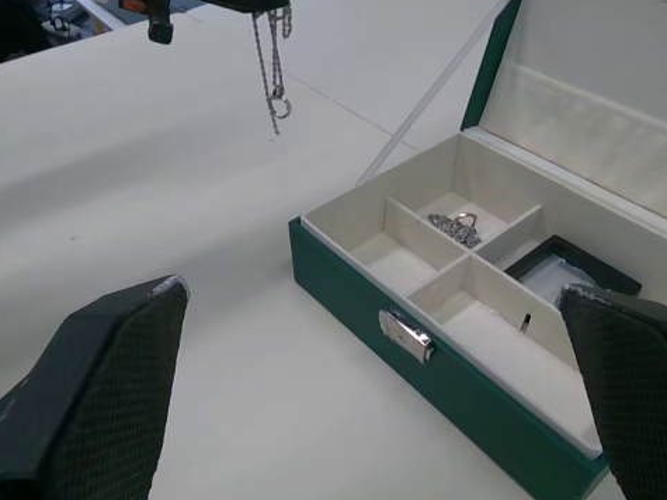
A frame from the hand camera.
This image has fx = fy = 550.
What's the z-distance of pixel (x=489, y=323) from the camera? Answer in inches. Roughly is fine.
approximately 14 inches
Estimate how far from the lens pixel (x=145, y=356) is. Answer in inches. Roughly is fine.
approximately 3 inches
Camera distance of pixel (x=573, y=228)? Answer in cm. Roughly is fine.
approximately 38 centimetres
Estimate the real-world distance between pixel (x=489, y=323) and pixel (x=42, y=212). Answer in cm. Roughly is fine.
approximately 37 centimetres
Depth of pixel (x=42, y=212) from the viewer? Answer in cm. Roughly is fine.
approximately 47 centimetres
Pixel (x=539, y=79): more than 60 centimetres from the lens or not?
no
